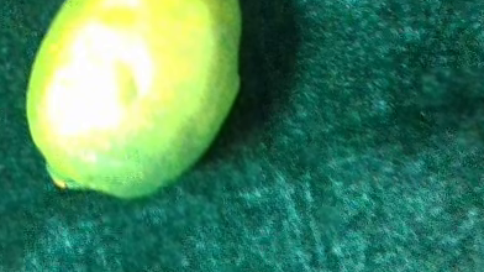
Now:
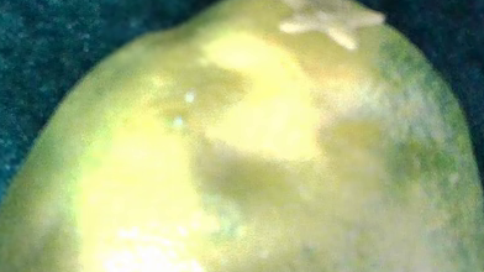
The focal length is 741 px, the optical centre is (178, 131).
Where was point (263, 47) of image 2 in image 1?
out of view
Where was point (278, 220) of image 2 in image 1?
out of view
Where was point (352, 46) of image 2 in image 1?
out of view
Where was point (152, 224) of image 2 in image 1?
out of view
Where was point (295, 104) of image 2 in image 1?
out of view
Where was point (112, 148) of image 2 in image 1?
out of view
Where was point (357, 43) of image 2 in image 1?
out of view
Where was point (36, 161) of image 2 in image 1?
out of view
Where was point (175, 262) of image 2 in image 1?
out of view
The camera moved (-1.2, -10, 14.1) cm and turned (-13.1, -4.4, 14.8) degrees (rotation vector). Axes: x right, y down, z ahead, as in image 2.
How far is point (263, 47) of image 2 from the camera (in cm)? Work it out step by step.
In image 1: out of view, so can't triangulate
Depth ~ 7.5 cm
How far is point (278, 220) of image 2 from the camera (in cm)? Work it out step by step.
In image 1: out of view, so can't triangulate
Depth ~ 6.8 cm
